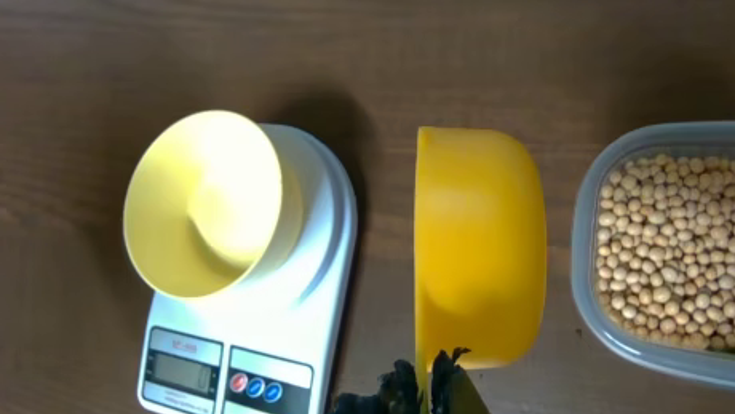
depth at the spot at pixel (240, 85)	44.6 cm.
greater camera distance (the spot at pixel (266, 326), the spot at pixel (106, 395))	The spot at pixel (106, 395).
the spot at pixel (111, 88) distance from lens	50.7 cm.
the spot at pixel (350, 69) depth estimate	40.8 cm.
